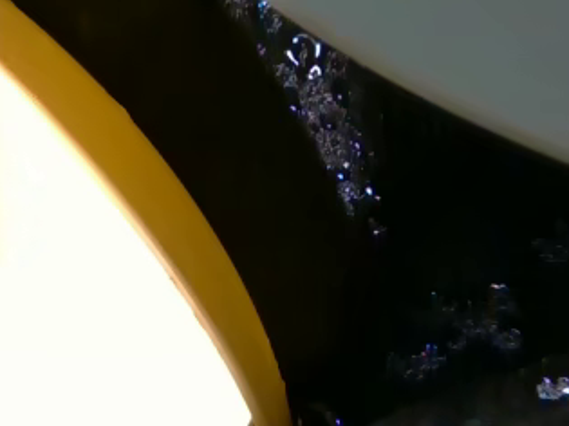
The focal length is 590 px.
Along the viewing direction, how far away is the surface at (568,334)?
7.4 cm
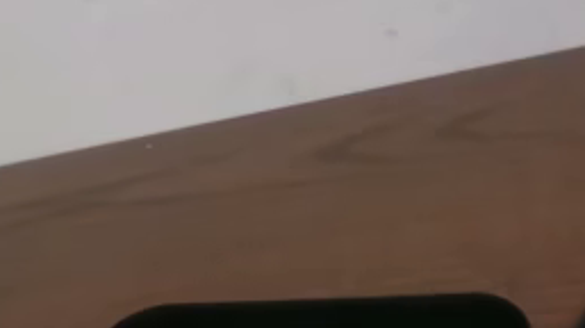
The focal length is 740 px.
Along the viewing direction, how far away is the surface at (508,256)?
38.5 cm
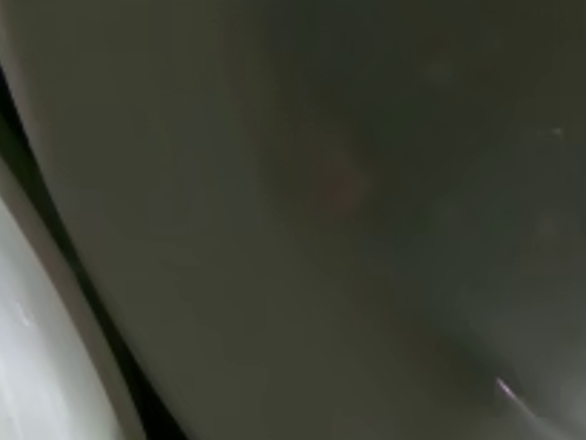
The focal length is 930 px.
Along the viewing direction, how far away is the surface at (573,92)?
7.8 cm
